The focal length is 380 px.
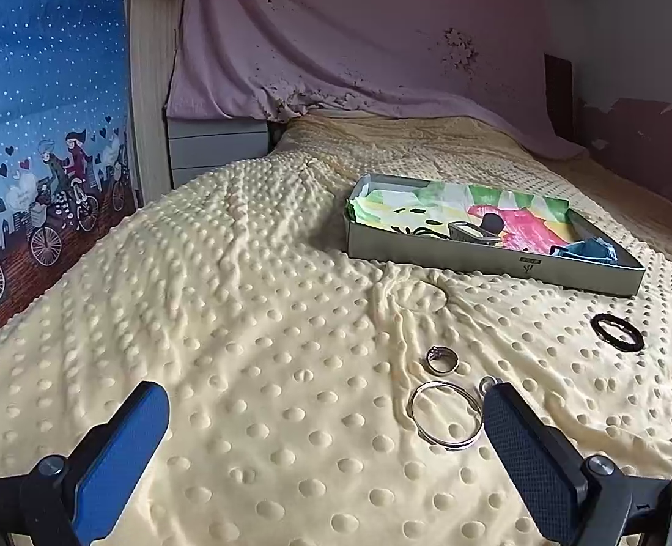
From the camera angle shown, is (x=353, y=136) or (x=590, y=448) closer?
(x=590, y=448)

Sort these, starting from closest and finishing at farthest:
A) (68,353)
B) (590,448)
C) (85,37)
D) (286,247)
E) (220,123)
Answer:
(590,448)
(68,353)
(286,247)
(85,37)
(220,123)

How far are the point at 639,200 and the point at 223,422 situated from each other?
1.35m

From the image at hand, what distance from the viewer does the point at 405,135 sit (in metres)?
1.27

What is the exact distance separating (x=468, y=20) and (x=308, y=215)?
1663 millimetres

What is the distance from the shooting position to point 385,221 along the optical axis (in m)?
0.47

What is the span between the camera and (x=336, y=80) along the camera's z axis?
1376mm

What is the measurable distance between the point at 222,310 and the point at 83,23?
97.0 cm

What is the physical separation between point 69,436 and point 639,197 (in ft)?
4.78

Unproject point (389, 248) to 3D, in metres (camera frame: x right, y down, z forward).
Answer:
(0.051, -0.023, 0.356)

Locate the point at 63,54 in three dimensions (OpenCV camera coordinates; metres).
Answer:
(-0.655, -0.537, 0.616)

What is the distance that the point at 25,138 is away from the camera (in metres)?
0.56

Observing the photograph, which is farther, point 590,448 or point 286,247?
point 286,247

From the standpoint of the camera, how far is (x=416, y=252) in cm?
35.3

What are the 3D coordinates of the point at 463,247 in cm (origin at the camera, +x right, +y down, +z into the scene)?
(12.1, -2.4, 34.1)

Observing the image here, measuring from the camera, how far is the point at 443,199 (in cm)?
55.9

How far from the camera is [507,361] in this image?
22.6 centimetres

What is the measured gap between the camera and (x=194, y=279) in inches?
11.89

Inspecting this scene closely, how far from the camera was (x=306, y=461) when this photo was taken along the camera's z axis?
0.524 ft

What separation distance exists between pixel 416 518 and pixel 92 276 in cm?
32.7

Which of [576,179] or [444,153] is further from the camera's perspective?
[576,179]

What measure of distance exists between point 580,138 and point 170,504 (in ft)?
7.08

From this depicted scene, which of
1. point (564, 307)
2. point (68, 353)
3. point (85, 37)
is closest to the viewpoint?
point (68, 353)
